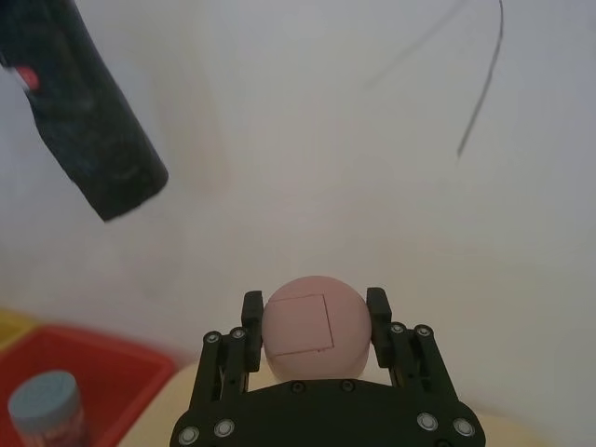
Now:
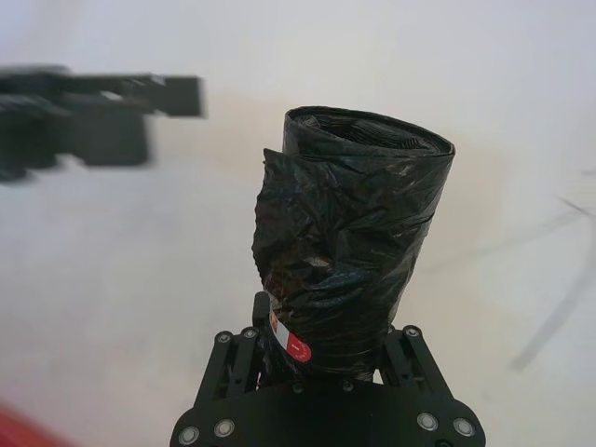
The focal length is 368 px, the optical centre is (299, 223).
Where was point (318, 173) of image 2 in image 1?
moved
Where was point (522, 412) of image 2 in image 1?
[466, 186]
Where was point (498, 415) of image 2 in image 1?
[449, 197]
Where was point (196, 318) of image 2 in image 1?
[191, 203]
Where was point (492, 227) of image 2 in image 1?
[398, 28]
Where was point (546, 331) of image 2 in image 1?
[466, 107]
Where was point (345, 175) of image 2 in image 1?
moved
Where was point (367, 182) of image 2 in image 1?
moved
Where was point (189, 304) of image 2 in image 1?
[182, 192]
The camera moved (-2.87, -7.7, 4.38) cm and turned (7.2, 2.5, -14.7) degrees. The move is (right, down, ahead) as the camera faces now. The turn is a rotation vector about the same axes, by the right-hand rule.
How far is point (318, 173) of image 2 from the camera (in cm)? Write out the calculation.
Same point in image 1: it moved, so can't triangulate
Depth ≈ 8.7 cm
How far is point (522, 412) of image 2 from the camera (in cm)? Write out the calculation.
Same point in image 1: (466, 186)
Lens distortion: small
With the camera's turn undone = (466, 186) rotated by (-7.2, -2.5, 14.7) degrees = (446, 273)
Shift in y = 273 - 412 = -139 px
Pixels from centre = 273 - 223 = 50 px
Depth = (focal length * move down - pixels from centre * move ahead) / shift = (368 * (-7.7) - 50 * 4.38) / (-139) = (-2833.6 - 219) / (-139) = -3052.6 / (-139) = 22.0 cm
